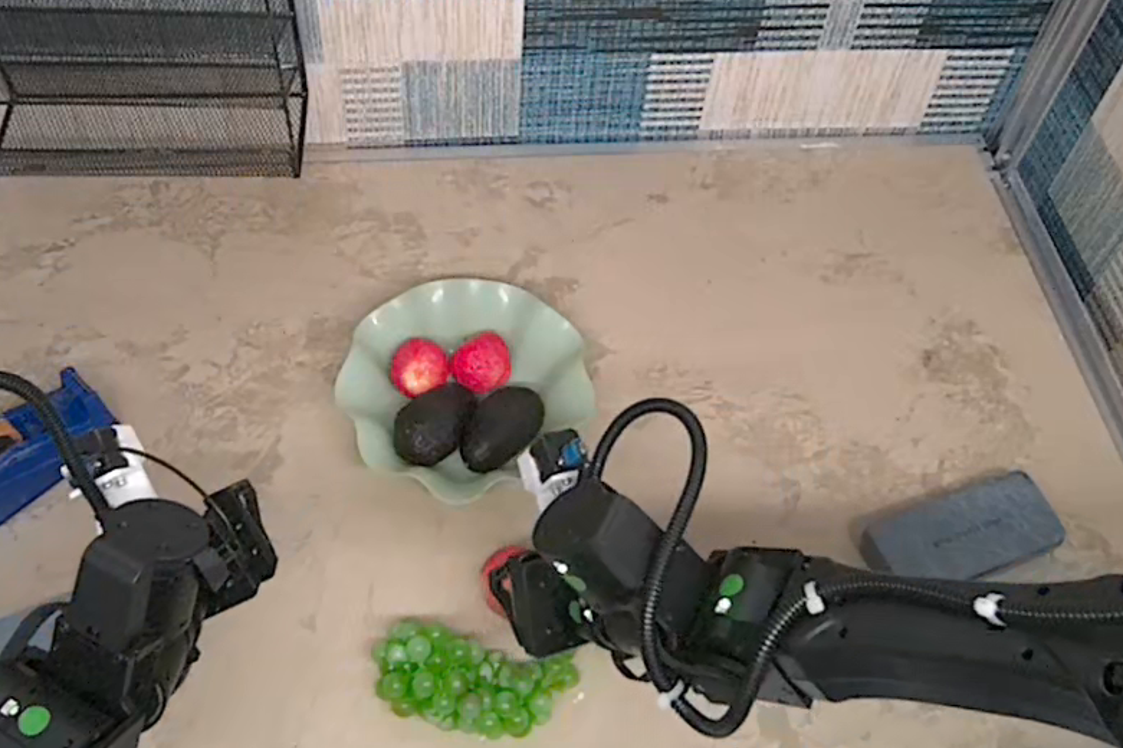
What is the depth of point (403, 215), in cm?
117.6
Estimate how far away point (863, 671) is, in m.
0.56
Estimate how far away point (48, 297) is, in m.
1.12
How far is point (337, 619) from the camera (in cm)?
89.9
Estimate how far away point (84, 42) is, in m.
1.15
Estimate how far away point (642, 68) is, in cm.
120.3
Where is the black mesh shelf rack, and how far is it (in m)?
(85, 12), 1.132 m
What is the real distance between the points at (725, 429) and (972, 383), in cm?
24.8
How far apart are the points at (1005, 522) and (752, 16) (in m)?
0.55
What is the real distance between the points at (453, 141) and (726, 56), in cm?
31.9
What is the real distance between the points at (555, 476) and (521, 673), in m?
0.18
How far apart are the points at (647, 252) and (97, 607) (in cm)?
72.0
